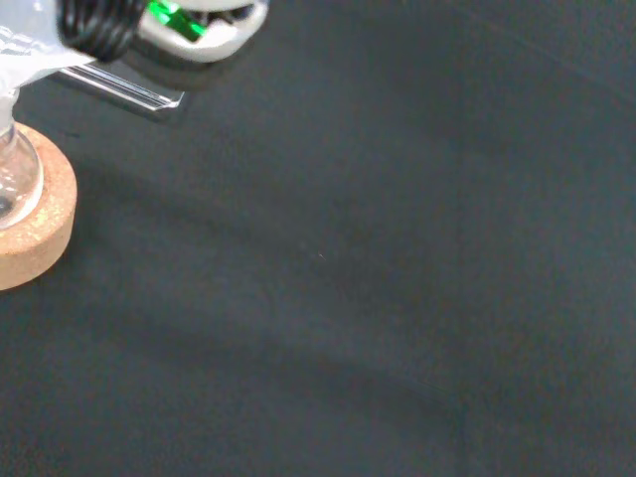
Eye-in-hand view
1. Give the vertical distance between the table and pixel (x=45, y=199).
It's 1.2 inches up.
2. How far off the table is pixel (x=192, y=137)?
Its height is 0.0 inches.
